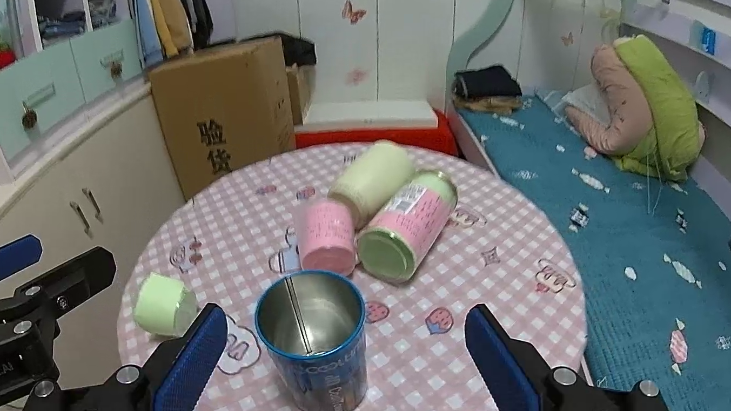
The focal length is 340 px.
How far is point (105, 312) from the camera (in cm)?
79.5
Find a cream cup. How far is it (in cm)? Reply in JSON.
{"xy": [371, 177], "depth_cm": 39.0}
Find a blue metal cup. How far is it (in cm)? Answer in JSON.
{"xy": [315, 343], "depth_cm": 19.0}
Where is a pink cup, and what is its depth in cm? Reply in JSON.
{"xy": [327, 236], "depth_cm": 32.8}
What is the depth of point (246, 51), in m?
0.94
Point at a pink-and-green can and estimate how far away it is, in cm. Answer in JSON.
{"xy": [406, 226], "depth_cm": 31.6}
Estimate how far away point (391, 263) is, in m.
0.33
